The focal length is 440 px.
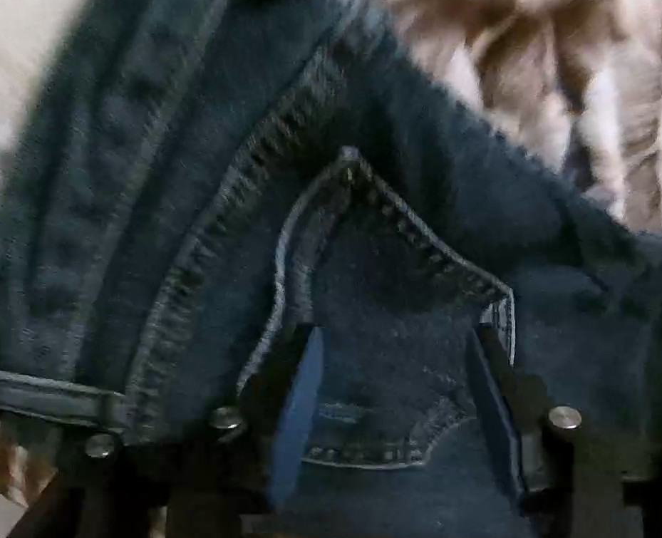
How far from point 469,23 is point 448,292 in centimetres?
11.1

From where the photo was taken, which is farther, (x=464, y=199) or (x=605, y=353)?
(x=605, y=353)

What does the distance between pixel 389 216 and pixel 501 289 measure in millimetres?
61

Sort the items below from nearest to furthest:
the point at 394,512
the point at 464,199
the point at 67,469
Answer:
the point at 67,469 < the point at 464,199 < the point at 394,512

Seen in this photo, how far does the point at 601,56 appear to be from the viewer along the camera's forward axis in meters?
0.160

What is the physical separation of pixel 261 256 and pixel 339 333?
4.4cm

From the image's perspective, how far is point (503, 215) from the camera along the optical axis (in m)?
0.157

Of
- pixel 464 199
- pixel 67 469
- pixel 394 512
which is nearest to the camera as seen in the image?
pixel 67 469

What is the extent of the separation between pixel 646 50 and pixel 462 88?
11.7cm

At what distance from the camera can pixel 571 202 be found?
160 mm

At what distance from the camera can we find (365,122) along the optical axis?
137mm

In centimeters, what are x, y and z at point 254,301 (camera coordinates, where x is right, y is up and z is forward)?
(-2.6, -1.1, 15.0)

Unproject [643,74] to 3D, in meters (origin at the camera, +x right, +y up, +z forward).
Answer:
(0.159, 0.098, 0.165)

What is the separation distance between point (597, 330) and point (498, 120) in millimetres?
119

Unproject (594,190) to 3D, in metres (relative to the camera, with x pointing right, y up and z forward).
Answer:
(0.126, 0.036, 0.180)

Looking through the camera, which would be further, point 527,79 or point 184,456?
point 527,79

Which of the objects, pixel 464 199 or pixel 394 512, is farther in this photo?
pixel 394 512

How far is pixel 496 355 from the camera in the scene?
3.84 inches

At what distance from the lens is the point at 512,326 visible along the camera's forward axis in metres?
0.181

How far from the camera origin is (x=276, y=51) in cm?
12.5

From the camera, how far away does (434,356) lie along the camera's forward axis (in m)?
0.178

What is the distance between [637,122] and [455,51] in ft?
0.359

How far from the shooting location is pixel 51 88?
0.118 meters
